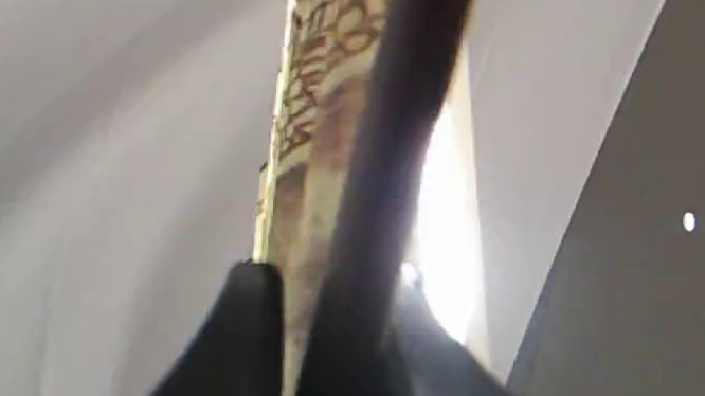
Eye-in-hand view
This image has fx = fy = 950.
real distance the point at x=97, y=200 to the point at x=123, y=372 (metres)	0.30
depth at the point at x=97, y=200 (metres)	1.34
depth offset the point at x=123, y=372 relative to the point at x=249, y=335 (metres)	1.39
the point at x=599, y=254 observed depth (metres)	1.81
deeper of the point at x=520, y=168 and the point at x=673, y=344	point at x=673, y=344
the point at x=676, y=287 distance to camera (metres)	1.90
